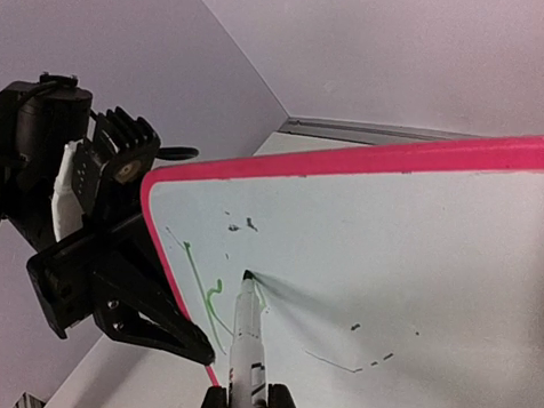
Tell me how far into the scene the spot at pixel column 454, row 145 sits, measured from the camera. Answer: 3.1 inches.
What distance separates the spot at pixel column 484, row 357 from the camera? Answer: 3.4 inches.
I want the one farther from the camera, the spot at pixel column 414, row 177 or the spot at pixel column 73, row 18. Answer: The spot at pixel column 73, row 18.
